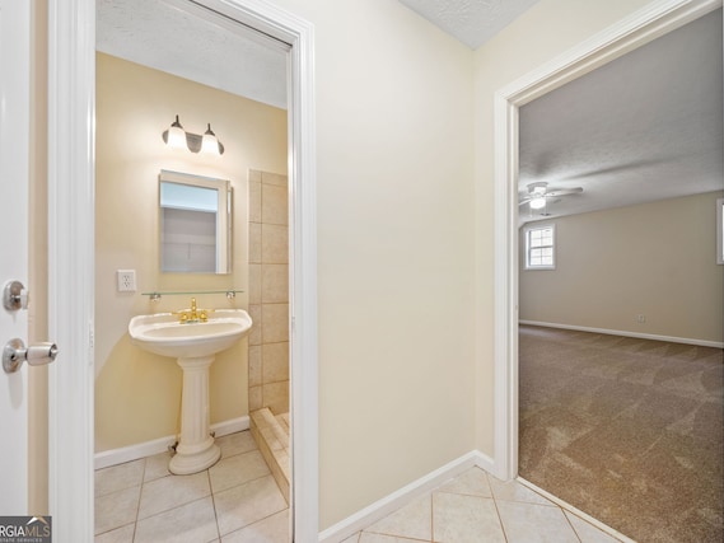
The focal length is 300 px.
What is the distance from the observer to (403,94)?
154 centimetres

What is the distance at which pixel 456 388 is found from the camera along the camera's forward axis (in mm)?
1728

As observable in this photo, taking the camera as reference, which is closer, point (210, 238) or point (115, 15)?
point (115, 15)

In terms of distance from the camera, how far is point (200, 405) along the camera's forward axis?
6.25 feet

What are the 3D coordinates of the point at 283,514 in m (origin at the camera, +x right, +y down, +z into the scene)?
(-0.38, 1.17, 1.48)

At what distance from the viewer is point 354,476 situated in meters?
1.36

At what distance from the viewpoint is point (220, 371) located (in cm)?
223

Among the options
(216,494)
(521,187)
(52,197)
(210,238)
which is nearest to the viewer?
(52,197)

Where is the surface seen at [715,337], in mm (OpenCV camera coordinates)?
(5758, 1073, 4596)

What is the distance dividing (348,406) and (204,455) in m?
1.14

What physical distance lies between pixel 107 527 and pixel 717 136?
534 cm

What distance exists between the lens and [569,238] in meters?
6.36

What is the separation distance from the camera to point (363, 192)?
4.61 feet

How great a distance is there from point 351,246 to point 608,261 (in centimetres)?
663

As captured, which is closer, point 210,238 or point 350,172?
point 350,172

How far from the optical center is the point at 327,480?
1294 millimetres

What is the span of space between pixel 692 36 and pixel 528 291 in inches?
247

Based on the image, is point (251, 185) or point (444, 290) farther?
point (251, 185)

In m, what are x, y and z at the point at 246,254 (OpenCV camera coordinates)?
(-0.87, -0.13, 2.34)

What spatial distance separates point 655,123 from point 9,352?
4108 mm

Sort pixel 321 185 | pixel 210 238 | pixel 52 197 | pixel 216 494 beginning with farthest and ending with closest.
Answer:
pixel 210 238, pixel 216 494, pixel 321 185, pixel 52 197

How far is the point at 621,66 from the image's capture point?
1.89m

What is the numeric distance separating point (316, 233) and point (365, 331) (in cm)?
51
